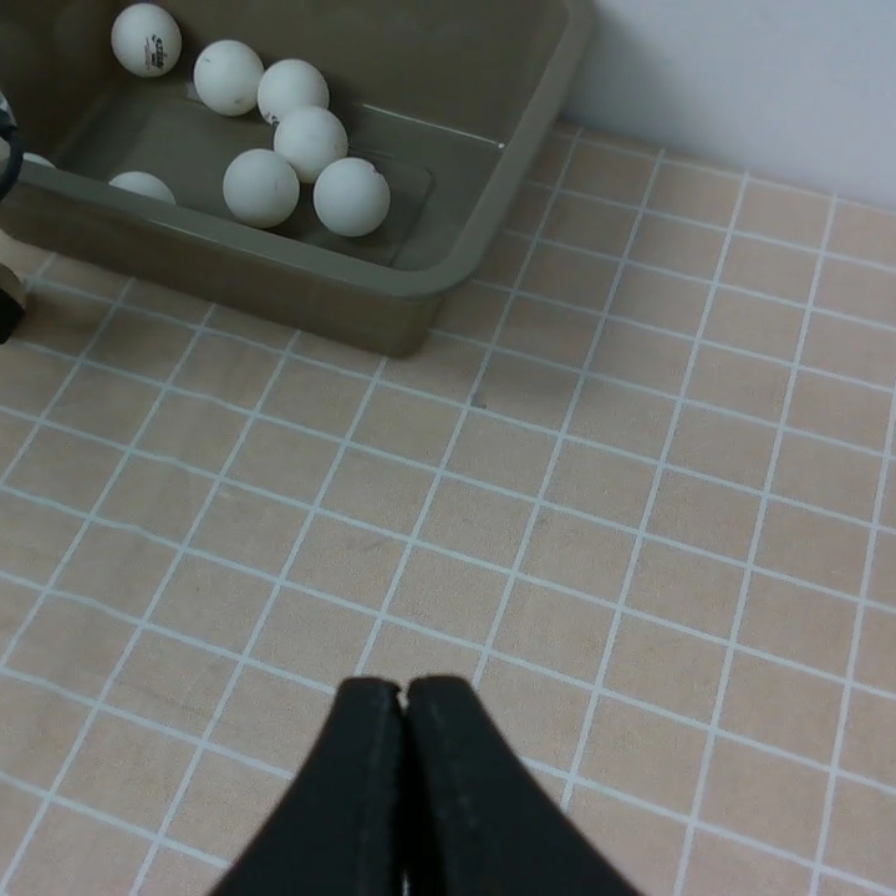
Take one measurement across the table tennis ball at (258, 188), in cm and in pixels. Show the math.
Real span ≈ 3.9 cm
Endpoints: (223, 188), (299, 188)
Span in pixels = 299 − 223 = 76 px
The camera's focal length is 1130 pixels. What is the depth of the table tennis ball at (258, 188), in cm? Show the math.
Depth = focal length × real span ÷ span in pixels = 1130 × 3.9 ÷ 76 = 58.0 cm
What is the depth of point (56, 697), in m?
0.471
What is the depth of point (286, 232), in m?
0.607
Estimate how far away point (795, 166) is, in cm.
61.9
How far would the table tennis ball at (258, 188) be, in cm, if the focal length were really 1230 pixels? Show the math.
Depth = focal length × real span ÷ span in pixels = 1230 × 3.9 ÷ 76 = 63.1 cm
